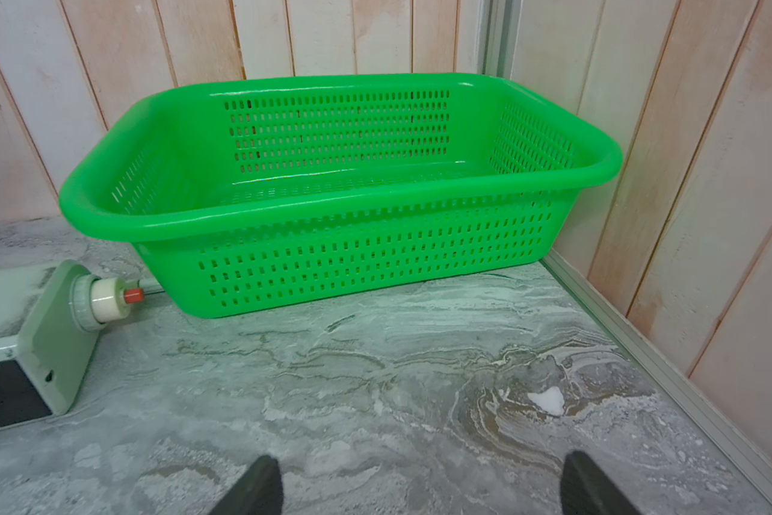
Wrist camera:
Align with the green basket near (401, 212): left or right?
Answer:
Left.
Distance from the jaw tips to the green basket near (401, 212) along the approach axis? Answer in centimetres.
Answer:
About 17.9 cm.
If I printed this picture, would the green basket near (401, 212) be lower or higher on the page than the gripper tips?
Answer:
Higher.
